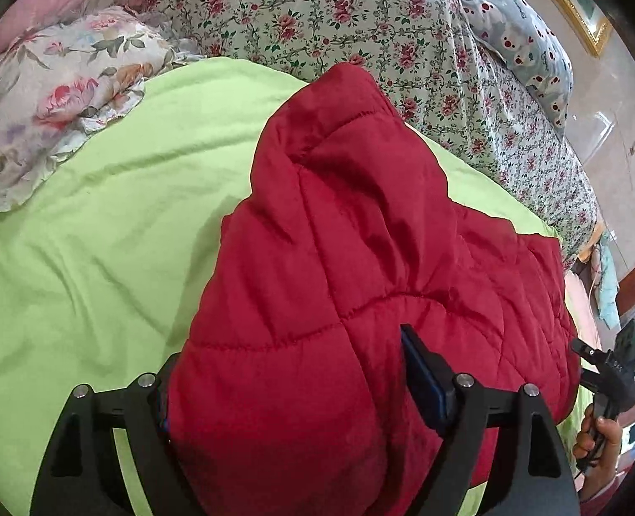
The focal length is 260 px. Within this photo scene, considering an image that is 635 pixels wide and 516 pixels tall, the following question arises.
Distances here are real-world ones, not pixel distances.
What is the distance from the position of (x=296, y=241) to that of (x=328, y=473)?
0.096 meters

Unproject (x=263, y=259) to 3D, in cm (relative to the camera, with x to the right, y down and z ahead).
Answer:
(-2.3, 0.1, 10.9)

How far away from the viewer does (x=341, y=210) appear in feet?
0.410

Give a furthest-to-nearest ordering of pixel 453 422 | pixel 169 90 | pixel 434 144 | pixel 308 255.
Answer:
1. pixel 434 144
2. pixel 169 90
3. pixel 308 255
4. pixel 453 422

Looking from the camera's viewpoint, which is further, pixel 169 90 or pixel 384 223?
pixel 169 90

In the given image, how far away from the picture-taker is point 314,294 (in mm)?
105

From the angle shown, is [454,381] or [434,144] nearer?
[454,381]

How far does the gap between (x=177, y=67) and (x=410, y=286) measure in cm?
45.7

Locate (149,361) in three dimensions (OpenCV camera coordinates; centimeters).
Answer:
(-11.6, 7.2, 14.1)

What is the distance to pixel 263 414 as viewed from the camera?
78 mm

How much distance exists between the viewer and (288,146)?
136 mm

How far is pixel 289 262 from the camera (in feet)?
0.357

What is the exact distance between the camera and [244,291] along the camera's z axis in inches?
4.06

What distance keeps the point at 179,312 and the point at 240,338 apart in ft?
0.342

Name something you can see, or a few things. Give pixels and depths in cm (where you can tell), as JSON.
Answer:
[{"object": "blue patterned pillow", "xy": [526, 46]}, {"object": "flowered pillow", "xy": [58, 100]}, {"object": "red quilted jacket", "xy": [359, 243], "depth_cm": 12.0}, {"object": "floral sheet", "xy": [359, 25]}, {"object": "light green sheet", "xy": [108, 234], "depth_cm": 16.9}]

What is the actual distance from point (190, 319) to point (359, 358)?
0.131 meters

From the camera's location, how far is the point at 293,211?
11.8cm

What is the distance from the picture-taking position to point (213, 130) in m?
0.275
